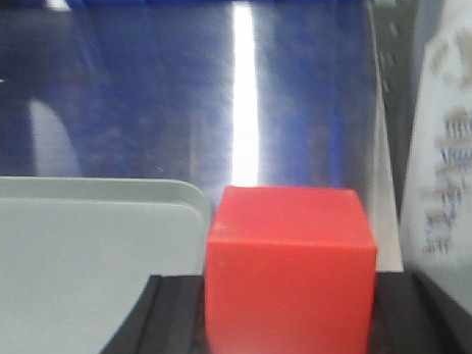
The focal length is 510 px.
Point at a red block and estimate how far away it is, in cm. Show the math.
Location: (291, 252)
Opposite edges: (205, 280), (373, 289)
Span in pixels = √((373 - 205)² + (289 - 280)²) = 168 px
True span ≈ 3.3 cm
Distance = focal length · true span / span in pixels = 510 · 3.3 / 168 = 10.0 cm
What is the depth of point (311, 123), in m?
0.40
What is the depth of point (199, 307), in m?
0.10
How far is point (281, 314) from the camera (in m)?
0.10
